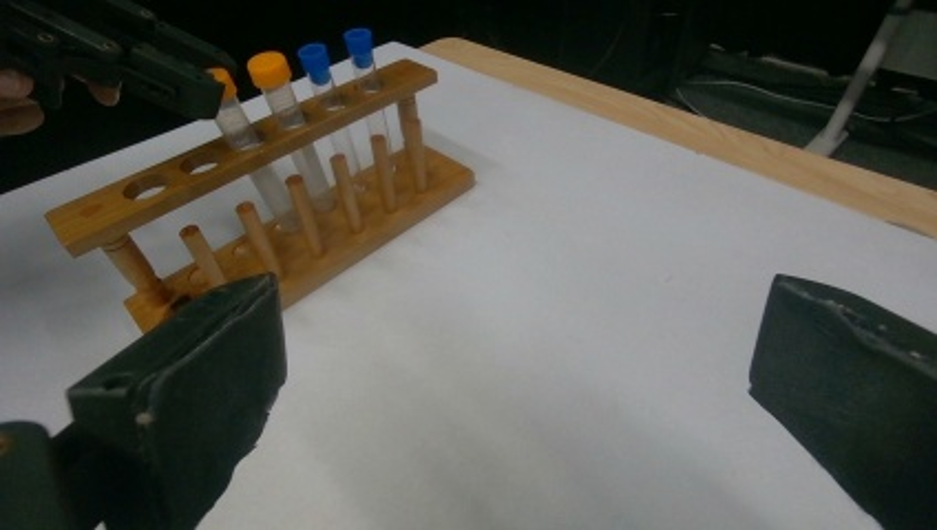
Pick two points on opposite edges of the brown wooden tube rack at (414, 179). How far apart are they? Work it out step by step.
True size ≈ 19.7 cm
Edges: (125, 276), (427, 146)
Size in pixels = √((427 − 125)² + (276 − 146)²) = 329 px
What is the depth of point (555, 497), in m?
0.213
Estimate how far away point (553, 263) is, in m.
0.316
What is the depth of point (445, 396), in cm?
25.1
